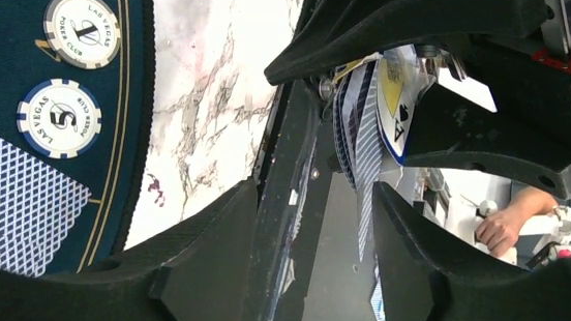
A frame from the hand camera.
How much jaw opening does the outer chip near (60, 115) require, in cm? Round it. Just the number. 4
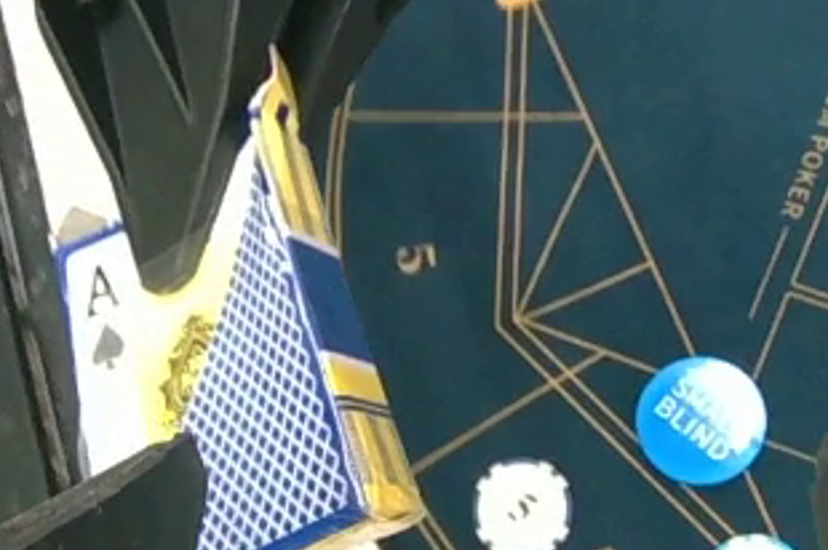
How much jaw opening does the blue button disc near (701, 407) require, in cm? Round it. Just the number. 5
